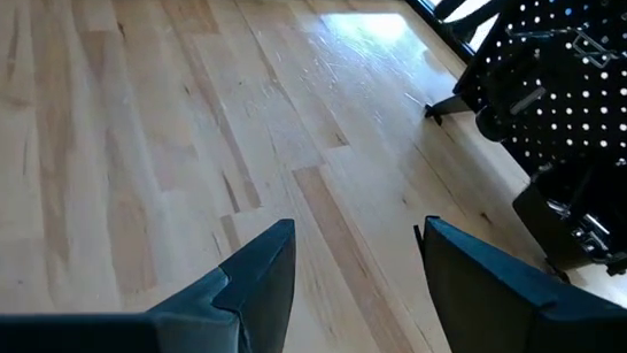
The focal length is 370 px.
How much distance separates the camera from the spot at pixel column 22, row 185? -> 32.1 centimeters
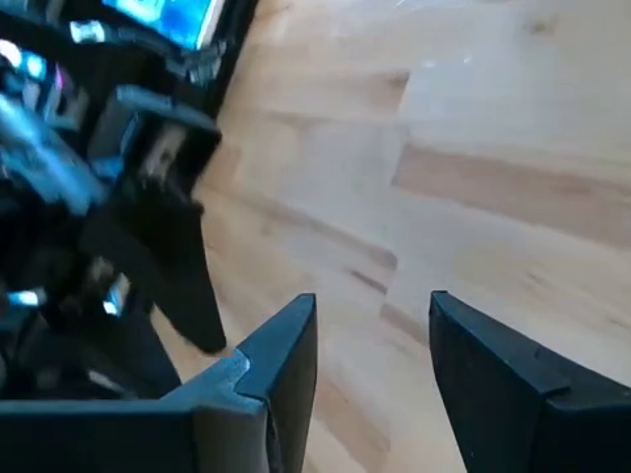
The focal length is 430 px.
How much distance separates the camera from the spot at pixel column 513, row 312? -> 21.7 centimeters
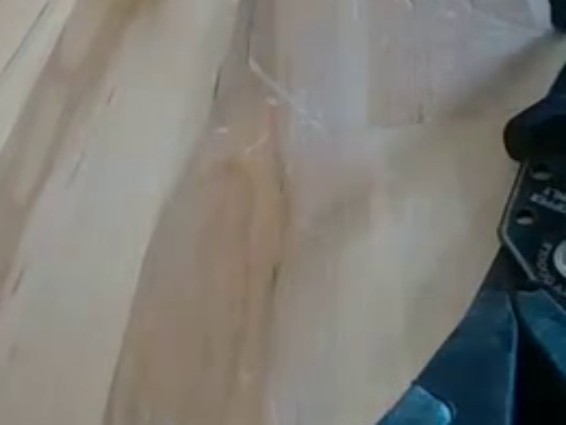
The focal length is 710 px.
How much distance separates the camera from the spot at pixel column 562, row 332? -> 8.3 centimeters
